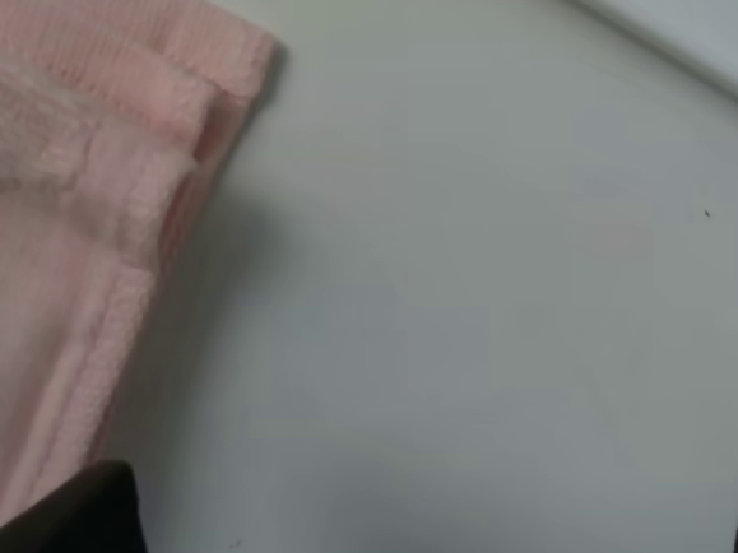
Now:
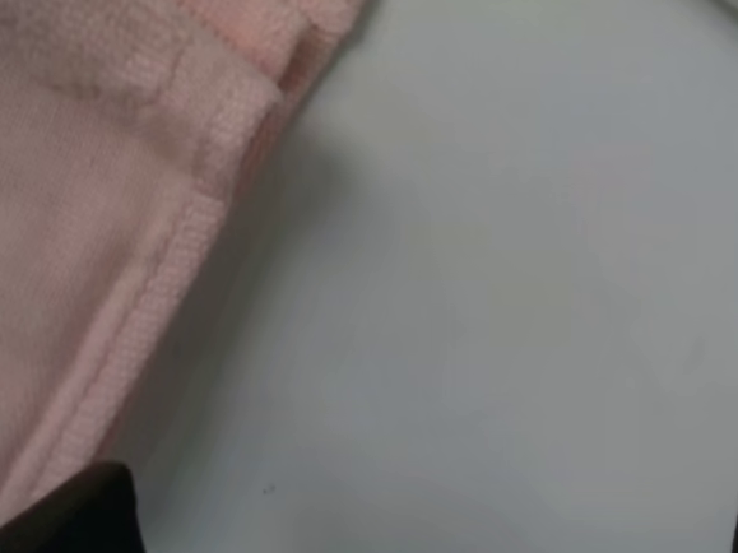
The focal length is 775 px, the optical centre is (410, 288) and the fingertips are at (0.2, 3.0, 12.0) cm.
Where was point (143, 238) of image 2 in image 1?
[78, 316]
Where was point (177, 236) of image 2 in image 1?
[111, 310]
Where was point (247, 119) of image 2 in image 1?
[161, 191]
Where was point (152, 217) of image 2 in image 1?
[84, 295]
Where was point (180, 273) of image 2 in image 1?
[117, 345]
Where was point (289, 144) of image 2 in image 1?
[215, 203]
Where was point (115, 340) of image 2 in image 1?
[62, 417]
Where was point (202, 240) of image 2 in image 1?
[135, 311]
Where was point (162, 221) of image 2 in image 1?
[95, 297]
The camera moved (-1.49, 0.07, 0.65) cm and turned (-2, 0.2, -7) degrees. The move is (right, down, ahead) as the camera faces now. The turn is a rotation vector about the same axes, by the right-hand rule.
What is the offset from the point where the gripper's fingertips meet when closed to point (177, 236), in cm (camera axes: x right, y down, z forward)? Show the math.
Match in image 1: (111, 310)
Lens distortion: small
Without the rotation = (111, 310) rotated by (2, -0.2, 7) degrees = (109, 246)
Disparity in x = 109 - 177 = -68 px
Pixels from centre = 109 - 410 = -301 px
Depth = (focal length * move right - pixels from centre * move ahead) / disparity = (775 * (-1.49) - (-301) * 0.65) / (-68) = (-1154.75 - (-195.65)) / (-68) = -959.1 / (-68) = 14.1 cm
Right of the camera = (x - centre x) * depth / focal length = (177 - 410) * 14.1 / 775 = -4.2 cm
Down from the camera = (y - centre y) * depth / focal length = (236 - 288) * 14.1 / 775 = -0.9 cm
Offset = (right, down, depth) - fingertips = (-4.2, -0.9, 14.1) - (0.2, 3.0, 12.0) = (-4.4, -3.9, 2.1) cm
If I closed now, would that point be between the fingertips? no
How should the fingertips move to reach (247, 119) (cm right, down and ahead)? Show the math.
Match in image 1: (161, 191)
Lens distortion: small
Without the rotation = (161, 191) rotated by (2, -0.2, 7) degrees = (172, 133)
Disparity in x = 172 - 247 = -75 px
Pixels from centre = 172 - 410 = -238 px
Depth = (focal length * move right - pixels from centre * move ahead) / disparity = (775 * (-1.49) - (-238) * 0.65) / (-75) = (-1154.75 - (-154.7)) / (-75) = -1000.05 / (-75) = 13.3 cm
Right of the camera = (x - centre x) * depth / focal length = (247 - 410) * 13.3 / 775 = -2.8 cm
Down from the camera = (y - centre y) * depth / focal length = (119 - 288) * 13.3 / 775 = -2.9 cm
Offset = (right, down, depth) - fingertips = (-2.8, -2.9, 13.3) - (0.2, 3.0, 12.0) = (-3.0, -5.9, 1.3) cm
If I closed now, would that point be between the fingertips? no
